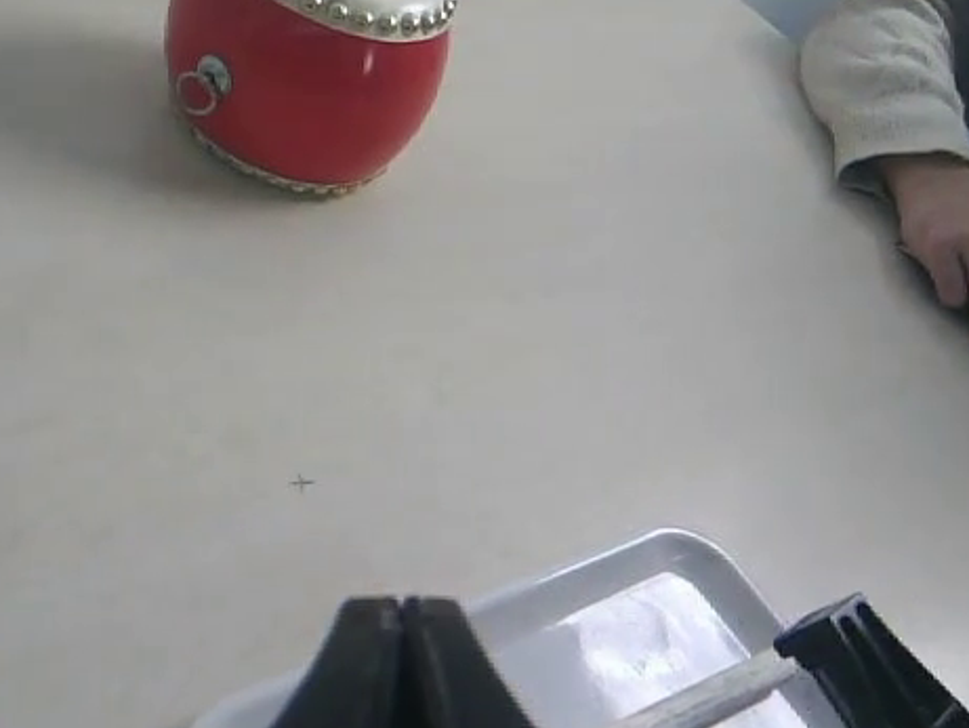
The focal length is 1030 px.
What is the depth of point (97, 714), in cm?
30.9
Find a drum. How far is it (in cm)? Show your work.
Pixel: (307, 45)
Edge pixels: (169, 67), (444, 67)
Span in pixels = 444 - 169 = 275 px
True span ≈ 12.9 cm
Depth = focal length · true span / span in pixels = 1030 · 12.9 / 275 = 48.3 cm
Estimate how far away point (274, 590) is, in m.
0.360
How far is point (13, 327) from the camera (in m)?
0.396
